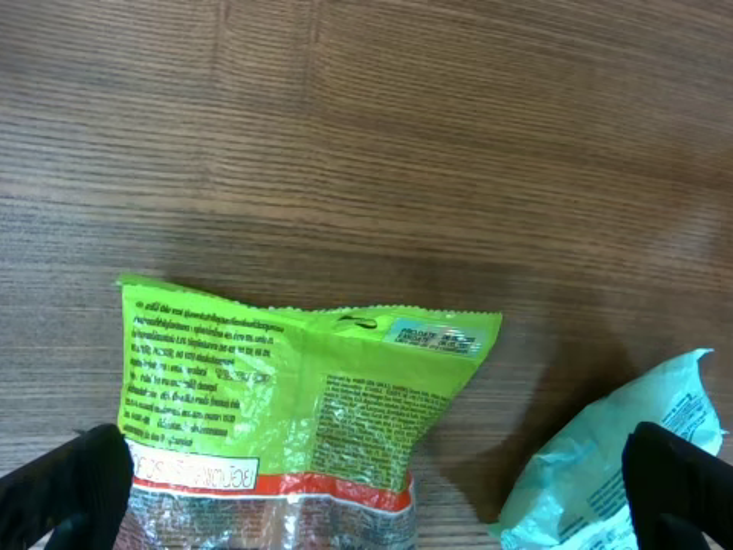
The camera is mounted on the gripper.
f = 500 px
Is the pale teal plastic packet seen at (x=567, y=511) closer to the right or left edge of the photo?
Right
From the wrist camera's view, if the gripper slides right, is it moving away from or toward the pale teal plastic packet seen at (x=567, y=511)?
Toward
